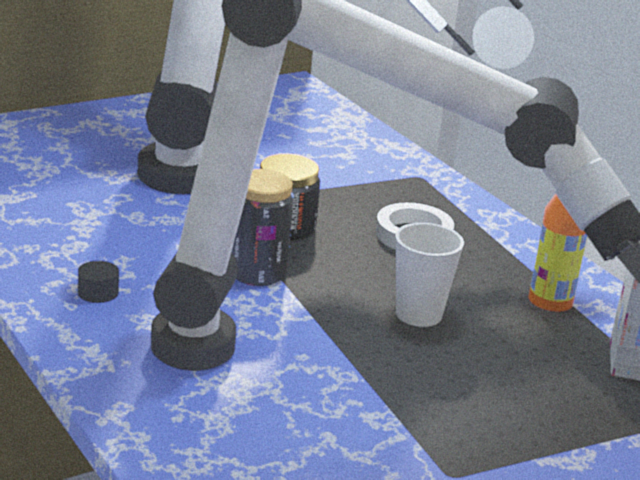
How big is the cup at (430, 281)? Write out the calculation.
Actual size ≈ 12.7 cm
Opposite edges: (430, 223), (430, 325)
Apparent size = 325 − 223 = 102 px
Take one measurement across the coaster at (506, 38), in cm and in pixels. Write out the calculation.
Actual size ≈ 8.6 cm
Opposite edges: (472, 38), (533, 38)
Apparent size = 533 − 472 = 61 px
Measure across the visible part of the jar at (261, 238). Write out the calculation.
Actual size ≈ 14.9 cm
Opposite edges: (257, 285), (267, 169)
Apparent size = √((267 − 257)² + (285 − 169)²) = 116 px
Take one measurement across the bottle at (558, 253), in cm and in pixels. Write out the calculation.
Actual size ≈ 5.7 cm
Opposite edges: (537, 249), (582, 258)
Apparent size = √((582 − 537)² + (258 − 249)²) = 46 px
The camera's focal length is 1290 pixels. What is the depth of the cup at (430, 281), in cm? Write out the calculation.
Distance = focal length × actual size / apparent size = 1290 × 12.7 / 102 = 160.6 cm
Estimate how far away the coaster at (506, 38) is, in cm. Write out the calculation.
Distance = focal length × actual size / apparent size = 1290 × 8.6 / 61 = 181.9 cm
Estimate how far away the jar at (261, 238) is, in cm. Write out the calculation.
Distance = focal length × actual size / apparent size = 1290 × 14.9 / 116 = 165.7 cm
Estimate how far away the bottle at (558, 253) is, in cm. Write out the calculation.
Distance = focal length × actual size / apparent size = 1290 × 5.7 / 46 = 159.8 cm
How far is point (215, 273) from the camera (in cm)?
143.8
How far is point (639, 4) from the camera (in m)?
5.61
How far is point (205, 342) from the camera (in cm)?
146.4
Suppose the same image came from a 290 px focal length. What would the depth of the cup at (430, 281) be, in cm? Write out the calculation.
Distance = focal length × actual size / apparent size = 290 × 12.7 / 102 = 36.1 cm
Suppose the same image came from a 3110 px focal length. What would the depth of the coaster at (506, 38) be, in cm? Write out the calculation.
Distance = focal length × actual size / apparent size = 3110 × 8.6 / 61 = 438.5 cm
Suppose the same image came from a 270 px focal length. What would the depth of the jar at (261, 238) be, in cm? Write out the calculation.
Distance = focal length × actual size / apparent size = 270 × 14.9 / 116 = 34.7 cm
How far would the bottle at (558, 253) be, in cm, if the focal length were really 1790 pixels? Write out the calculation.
Distance = focal length × actual size / apparent size = 1790 × 5.7 / 46 = 221.8 cm
